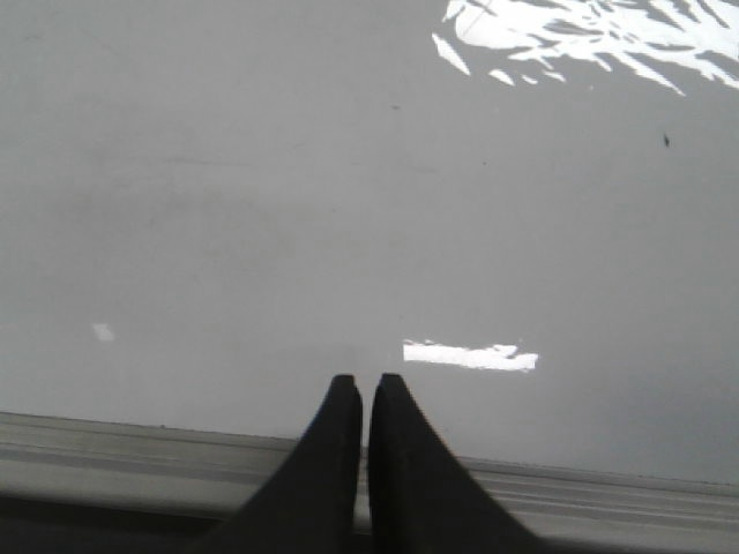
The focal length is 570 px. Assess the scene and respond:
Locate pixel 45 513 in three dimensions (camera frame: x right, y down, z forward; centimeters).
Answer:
(-8.5, 6.8, 15.1)

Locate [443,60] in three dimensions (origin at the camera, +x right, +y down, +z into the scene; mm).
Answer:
(22, -57, 169)

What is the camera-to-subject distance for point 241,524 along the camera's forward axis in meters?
0.07

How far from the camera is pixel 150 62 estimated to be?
16.5cm

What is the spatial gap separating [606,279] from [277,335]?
0.10 metres

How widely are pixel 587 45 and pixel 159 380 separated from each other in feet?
0.52

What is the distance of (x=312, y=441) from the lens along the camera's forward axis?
0.09 metres

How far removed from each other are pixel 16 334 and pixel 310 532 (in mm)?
132

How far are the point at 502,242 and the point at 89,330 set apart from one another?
12.0 centimetres

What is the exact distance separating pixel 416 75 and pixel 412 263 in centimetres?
5.6

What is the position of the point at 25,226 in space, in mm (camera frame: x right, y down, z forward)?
(-97, -8, 162)

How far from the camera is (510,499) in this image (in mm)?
156

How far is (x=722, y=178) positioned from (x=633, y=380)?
2.56 inches

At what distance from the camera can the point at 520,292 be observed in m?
0.16

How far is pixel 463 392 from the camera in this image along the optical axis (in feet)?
0.52

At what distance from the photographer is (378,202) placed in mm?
163

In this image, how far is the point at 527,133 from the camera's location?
0.554ft

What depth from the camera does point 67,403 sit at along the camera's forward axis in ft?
0.52
